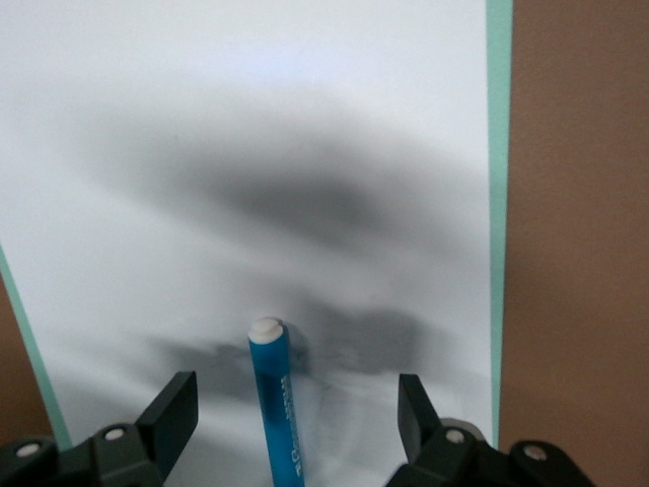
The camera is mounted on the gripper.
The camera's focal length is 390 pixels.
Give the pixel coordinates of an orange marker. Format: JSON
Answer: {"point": null}
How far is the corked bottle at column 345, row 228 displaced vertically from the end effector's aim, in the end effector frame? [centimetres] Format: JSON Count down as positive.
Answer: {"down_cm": null}
